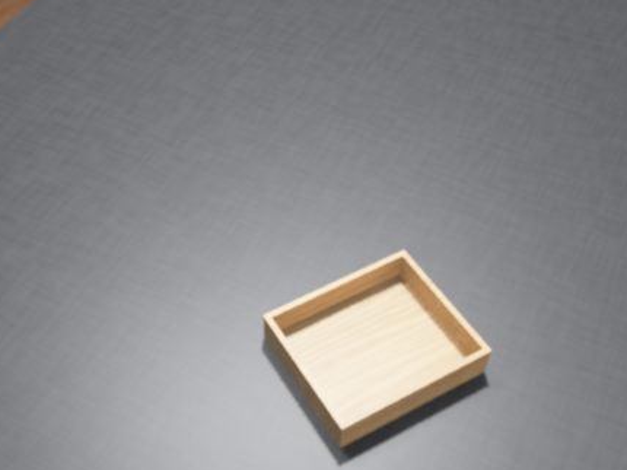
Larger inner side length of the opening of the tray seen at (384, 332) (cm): 16.2
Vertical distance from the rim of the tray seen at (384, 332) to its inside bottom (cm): 3.2
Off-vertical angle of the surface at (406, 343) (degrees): 90
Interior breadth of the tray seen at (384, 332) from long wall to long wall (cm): 13.7
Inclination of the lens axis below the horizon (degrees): 49
